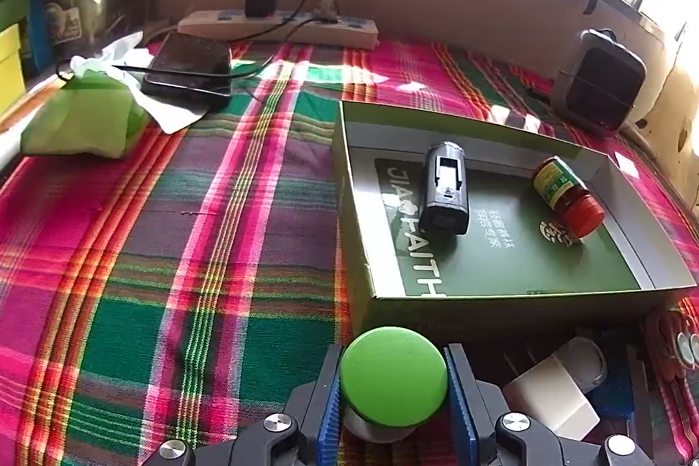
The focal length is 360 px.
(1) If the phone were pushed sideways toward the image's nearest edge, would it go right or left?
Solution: Left.
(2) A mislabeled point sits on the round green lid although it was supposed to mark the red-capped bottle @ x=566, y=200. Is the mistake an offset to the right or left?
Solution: Left.
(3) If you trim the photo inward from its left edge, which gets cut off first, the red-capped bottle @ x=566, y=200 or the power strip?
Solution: The power strip.
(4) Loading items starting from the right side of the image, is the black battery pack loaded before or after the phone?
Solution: Before.
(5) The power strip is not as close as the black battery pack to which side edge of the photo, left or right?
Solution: Right.
